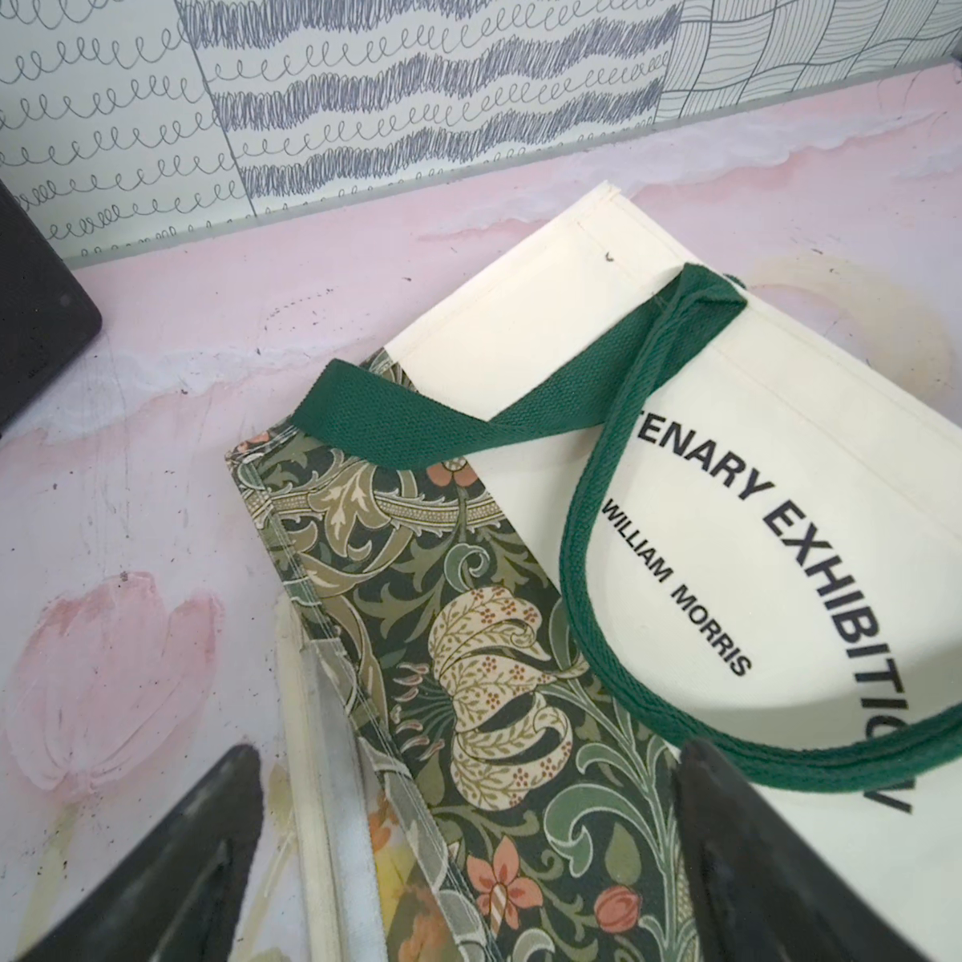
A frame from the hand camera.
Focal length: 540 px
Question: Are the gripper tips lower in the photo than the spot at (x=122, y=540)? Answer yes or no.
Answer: Yes.

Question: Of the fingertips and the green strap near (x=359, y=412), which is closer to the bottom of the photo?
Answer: The fingertips are nearer the bottom of the photo than the green strap near (x=359, y=412).

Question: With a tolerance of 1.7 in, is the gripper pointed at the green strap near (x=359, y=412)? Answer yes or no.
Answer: no

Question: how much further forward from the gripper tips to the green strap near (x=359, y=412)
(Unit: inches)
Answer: 8.5 in or so.

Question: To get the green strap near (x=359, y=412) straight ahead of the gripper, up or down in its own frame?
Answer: The gripper should go down.

